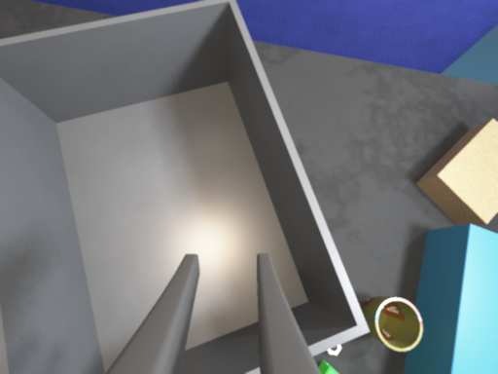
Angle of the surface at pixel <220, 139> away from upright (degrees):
90°
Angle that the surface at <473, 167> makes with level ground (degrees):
0°
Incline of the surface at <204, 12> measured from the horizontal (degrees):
89°
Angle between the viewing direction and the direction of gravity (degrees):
16°
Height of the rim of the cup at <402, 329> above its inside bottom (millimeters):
51 mm
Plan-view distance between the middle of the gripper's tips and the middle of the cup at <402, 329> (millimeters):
195 mm
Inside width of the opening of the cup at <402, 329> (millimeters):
47 mm
